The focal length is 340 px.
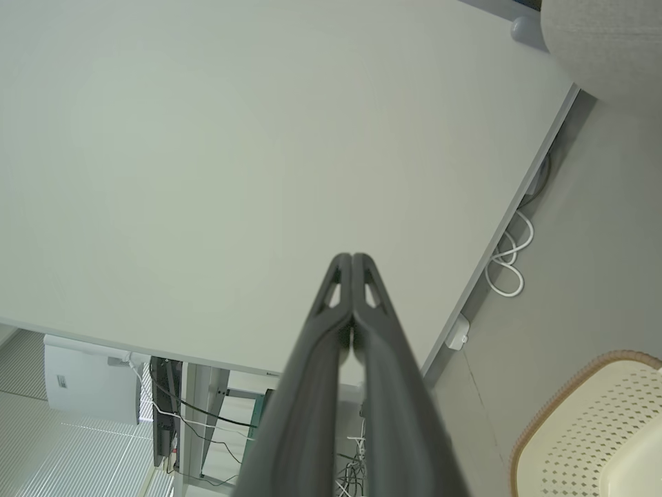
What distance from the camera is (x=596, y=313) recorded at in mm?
543

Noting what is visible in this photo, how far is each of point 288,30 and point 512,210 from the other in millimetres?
587

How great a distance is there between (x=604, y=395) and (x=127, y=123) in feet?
2.892

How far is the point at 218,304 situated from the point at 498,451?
732 mm

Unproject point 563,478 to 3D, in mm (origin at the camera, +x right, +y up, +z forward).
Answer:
(333, -331, 449)

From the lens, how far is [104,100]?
634 mm

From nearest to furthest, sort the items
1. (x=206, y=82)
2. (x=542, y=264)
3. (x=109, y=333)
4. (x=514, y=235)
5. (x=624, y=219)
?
(x=624, y=219) < (x=206, y=82) < (x=542, y=264) < (x=514, y=235) < (x=109, y=333)

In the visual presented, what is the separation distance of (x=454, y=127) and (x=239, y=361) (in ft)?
2.672

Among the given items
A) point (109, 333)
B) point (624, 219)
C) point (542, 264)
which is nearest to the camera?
point (624, 219)

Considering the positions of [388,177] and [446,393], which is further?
[446,393]

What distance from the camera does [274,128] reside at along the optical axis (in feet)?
2.161

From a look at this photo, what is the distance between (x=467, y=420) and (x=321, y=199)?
668 millimetres

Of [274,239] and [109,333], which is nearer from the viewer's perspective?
[274,239]

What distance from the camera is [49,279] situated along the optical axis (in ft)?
2.743

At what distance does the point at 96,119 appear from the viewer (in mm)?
651

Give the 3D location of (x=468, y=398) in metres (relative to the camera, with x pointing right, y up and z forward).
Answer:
(0.360, -0.394, 0.856)

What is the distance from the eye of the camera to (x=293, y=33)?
580 millimetres

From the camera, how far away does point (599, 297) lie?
544 millimetres

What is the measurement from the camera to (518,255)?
2.558 ft

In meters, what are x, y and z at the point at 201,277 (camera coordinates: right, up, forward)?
(-0.310, -0.070, 0.829)

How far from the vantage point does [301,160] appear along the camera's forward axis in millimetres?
689

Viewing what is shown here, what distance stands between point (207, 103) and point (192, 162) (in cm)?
12.2

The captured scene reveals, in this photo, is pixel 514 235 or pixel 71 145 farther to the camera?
pixel 514 235
